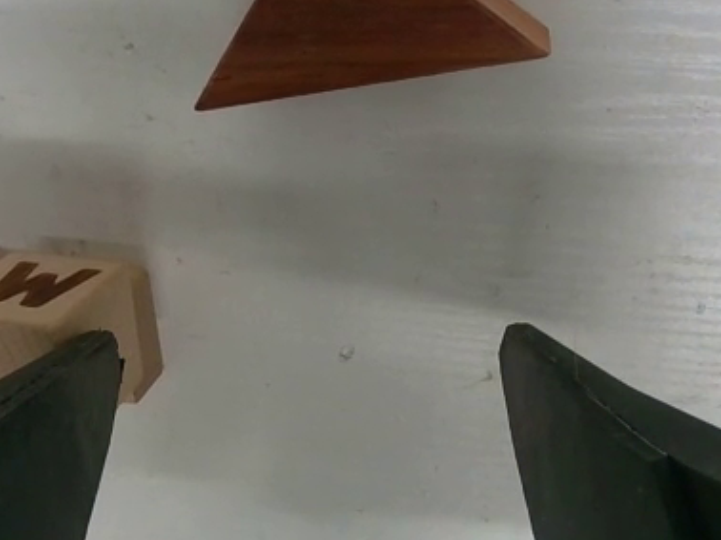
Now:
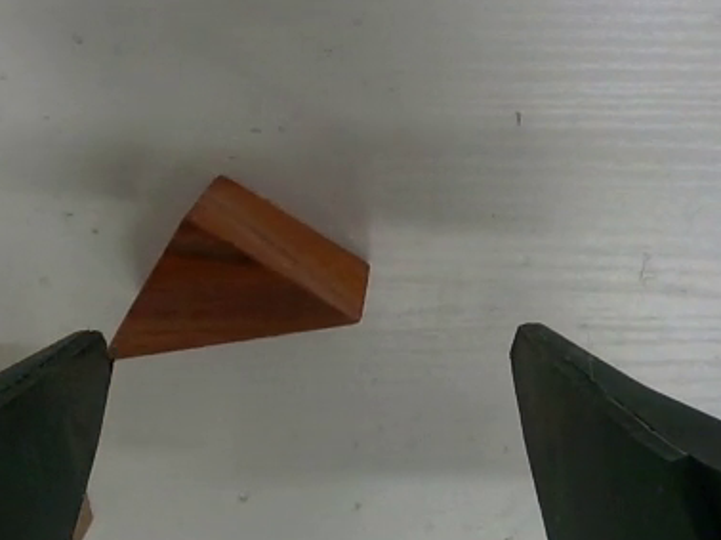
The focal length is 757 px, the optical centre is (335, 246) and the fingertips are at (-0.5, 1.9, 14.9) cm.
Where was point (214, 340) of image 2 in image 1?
[348, 80]
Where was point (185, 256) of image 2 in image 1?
out of view
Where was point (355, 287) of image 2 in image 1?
[534, 36]
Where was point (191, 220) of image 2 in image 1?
out of view
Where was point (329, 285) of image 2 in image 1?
[504, 12]
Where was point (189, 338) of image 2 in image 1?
[316, 75]
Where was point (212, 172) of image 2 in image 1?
out of view
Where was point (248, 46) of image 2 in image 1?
out of view
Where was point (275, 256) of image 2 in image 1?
out of view
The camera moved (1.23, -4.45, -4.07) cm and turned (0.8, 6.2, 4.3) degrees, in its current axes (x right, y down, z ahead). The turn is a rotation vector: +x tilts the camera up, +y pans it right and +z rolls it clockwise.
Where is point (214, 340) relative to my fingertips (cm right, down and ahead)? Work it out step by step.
Same point in image 1: (348, 80)
Lens distortion: small
With the camera's turn undone = (348, 80) rotated by (-0.8, -6.2, -4.3) degrees = (254, 93)
Disparity in y = 93 - 340 = -247 px
Pixels from centre = 93 - 246 = -153 px
Depth = (focal length * move down - pixels from centre * move ahead) / disparity = (757 * (-4.45) - (-153) * (-4.07)) / (-247) = (-3368.65 - 622.71) / (-247) = -3991.36 / (-247) = 16.2 cm
Right of the camera = (x - centre x) * depth / focal length = (214 - 335) * 16.2 / 757 = -2.6 cm
Down from the camera = (y - centre y) * depth / focal length = (340 - 246) * 16.2 / 757 = 2.0 cm
From the fingertips = (right, down, depth) - fingertips = (-2.6, 2.0, 16.2) - (-0.5, 1.9, 14.9) = (-2.1, 0.1, 1.3) cm
Between the fingers? maybe
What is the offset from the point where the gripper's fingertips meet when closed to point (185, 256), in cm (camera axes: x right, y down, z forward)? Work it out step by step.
Same point in image 1: out of view, so can't triangulate
Depth: about 15.3 cm
Right of the camera = (x - centre x) * depth / focal length = (185 - 335) * 15.3 / 757 = -3.0 cm
Down from the camera = (y - centre y) * depth / focal length = (256 - 246) * 15.3 / 757 = 0.2 cm
From the fingertips = (right, down, depth) - fingertips = (-3.0, 0.2, 15.3) - (-0.5, 1.9, 14.9) = (-2.5, -1.7, 0.4) cm
Between the fingers? no
